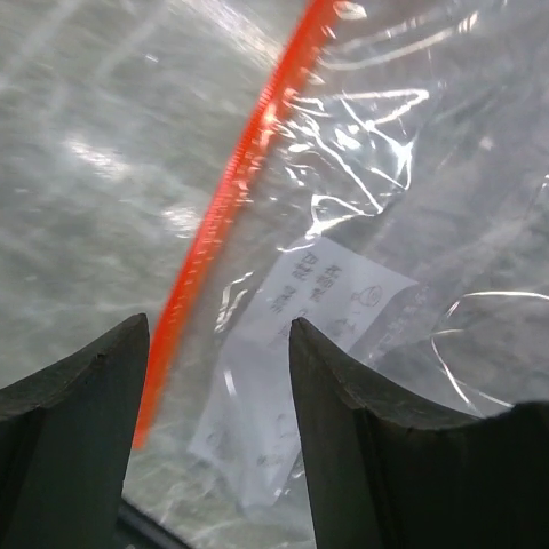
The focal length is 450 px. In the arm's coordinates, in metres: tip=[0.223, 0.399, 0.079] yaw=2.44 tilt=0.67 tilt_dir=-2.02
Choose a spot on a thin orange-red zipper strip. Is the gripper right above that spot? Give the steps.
Thin orange-red zipper strip: pixel (308, 40)
Spot straight below the gripper: (248, 280)
Error right in the picture ≈ 0.024 m
Error up in the picture ≈ 0.102 m
Picture right, in the arm's axes = (cos(yaw), sin(yaw)) = (cos(2.44), sin(2.44)) = (-0.764, 0.645)
Picture up, in the arm's axes = (-sin(yaw), cos(yaw)) = (-0.645, -0.764)
Move = error right · picture right + error up · picture up = 0.024 · (-0.764, 0.645) + 0.102 · (-0.645, -0.764) = (-0.084, -0.062) m
Goal = tip + move = (0.223, 0.399) + (-0.084, -0.062) = (0.139, 0.337) m
Length of the move = √((-0.084)² + (-0.062)²) = 0.104 m
Lined up (within 0.02 m)? 0.104 ≥ 0.02, so no
